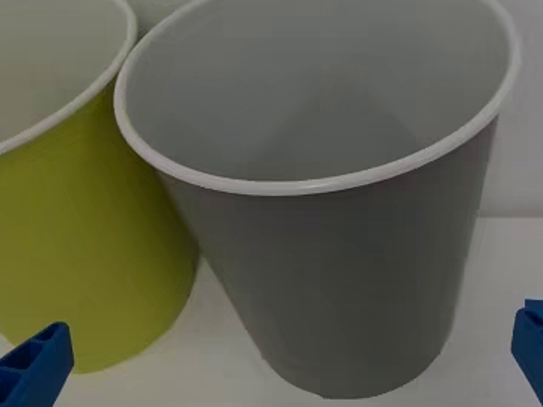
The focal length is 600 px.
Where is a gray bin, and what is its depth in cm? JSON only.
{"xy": [329, 240], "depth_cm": 26.3}
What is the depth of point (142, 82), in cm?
32.8
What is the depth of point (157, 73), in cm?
34.4
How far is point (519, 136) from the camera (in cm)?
45.1
